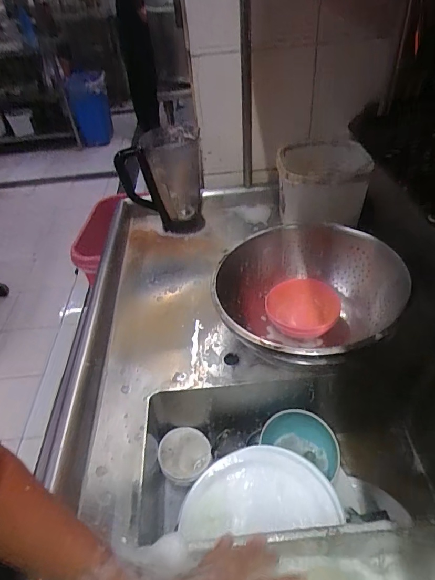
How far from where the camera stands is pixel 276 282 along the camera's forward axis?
0.817 meters

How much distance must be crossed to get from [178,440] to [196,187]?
2.216 feet

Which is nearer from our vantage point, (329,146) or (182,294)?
(182,294)

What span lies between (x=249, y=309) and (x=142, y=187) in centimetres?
42.6

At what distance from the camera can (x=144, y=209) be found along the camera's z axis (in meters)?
1.138

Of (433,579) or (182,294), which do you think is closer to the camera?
(433,579)

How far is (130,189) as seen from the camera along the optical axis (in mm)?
994

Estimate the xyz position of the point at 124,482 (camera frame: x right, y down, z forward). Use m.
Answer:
(-0.138, 0.286, 0.590)

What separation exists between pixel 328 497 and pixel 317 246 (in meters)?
0.461

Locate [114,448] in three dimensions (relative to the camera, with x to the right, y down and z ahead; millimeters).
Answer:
(-165, 252, 630)

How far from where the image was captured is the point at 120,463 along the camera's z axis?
2.007ft

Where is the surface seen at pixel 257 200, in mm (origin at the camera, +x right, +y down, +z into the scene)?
(111, -250, 1109)

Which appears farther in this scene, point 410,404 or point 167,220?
point 167,220

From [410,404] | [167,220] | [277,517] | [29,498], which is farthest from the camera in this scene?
[167,220]

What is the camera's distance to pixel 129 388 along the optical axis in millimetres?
728

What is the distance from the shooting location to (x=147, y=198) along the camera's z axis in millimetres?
1016

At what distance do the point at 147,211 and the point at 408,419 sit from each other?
2.726 ft

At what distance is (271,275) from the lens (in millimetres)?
831

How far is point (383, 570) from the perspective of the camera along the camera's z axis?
52.7 centimetres

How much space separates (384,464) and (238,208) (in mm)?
720

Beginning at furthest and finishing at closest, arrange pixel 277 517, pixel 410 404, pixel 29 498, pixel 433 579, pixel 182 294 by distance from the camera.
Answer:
pixel 182 294, pixel 410 404, pixel 277 517, pixel 433 579, pixel 29 498

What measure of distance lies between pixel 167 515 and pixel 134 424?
203 millimetres

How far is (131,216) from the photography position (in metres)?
1.155
